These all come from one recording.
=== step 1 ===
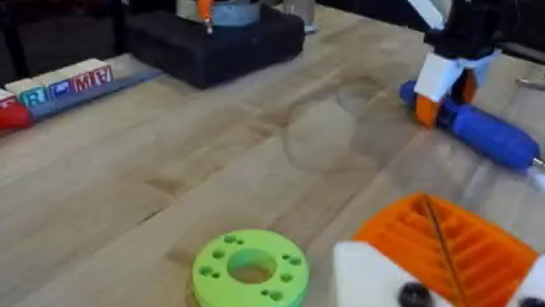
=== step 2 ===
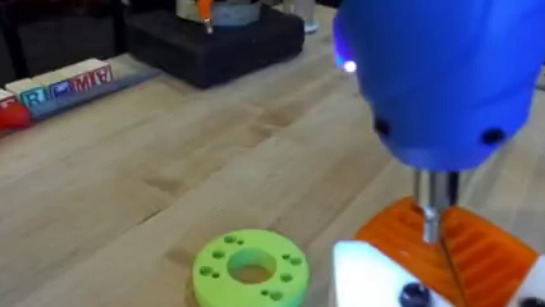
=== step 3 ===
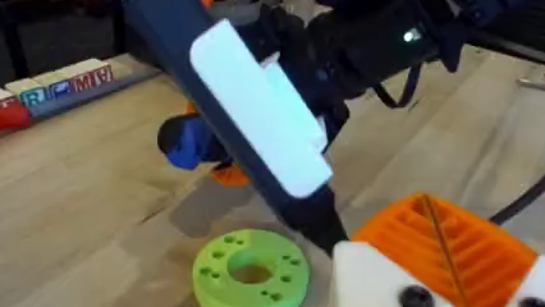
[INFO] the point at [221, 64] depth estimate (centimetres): 21.9
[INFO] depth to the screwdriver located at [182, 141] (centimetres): 36.6
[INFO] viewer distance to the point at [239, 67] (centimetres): 22.0
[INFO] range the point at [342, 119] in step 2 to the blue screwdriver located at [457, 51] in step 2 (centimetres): 52.8
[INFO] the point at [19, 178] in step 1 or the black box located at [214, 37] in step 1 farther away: black box located at [214, 37] in step 1
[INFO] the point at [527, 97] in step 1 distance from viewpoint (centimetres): 71.6
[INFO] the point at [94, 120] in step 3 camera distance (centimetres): 57.4
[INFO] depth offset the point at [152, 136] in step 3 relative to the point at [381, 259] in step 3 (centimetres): 42.9
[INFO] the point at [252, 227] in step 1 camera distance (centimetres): 42.6
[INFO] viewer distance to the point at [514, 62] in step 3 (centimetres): 85.2
